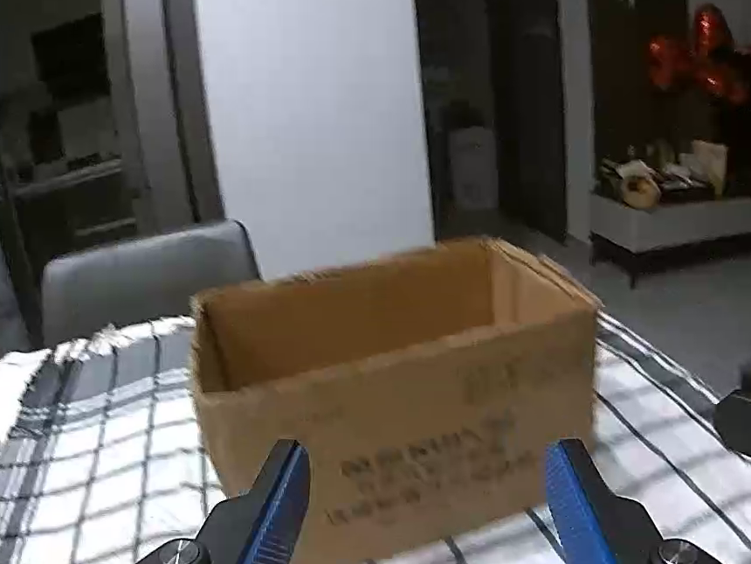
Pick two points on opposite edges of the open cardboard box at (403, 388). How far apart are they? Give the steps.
True size ≈ 20.5 cm
Edges: (376, 259), (435, 542)
Size in pixels = sqrt((435 - 376)^2 + (542 - 259)^2) = 289 px
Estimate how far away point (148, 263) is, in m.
0.739
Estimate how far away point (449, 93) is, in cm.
364.2
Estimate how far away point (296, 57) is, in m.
1.287
